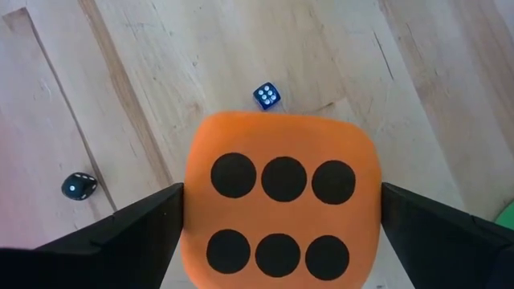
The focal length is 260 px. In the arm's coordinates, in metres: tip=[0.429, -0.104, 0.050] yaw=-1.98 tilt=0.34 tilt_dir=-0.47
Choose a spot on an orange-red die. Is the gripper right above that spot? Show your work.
Orange-red die: at (280, 210)
Spot straight below the gripper: (283, 192)
Error right in the picture: about -0.002 m
Error up in the picture: about -0.004 m
Picture right, in the arm's axes = (cos(yaw), sin(yaw)) = (cos(-1.98), sin(-1.98)) = (-0.398, -0.917)
Picture up, in the arm's axes = (-sin(yaw), cos(yaw)) = (0.917, -0.398)
Move = error right * picture right + error up * picture up = -0.002 * (-0.398, -0.917) + (-0.004) * (0.917, -0.398) = (-0.003, 0.003) m
Target = tip + move = (0.429, -0.104) + (-0.003, 0.003) = (0.426, -0.101) m
Length of the move = sqrt((-0.003)^2 + 0.003^2) = 0.004 m
Lined up (within 0.02 m)? 0.004 < 0.02, so yes
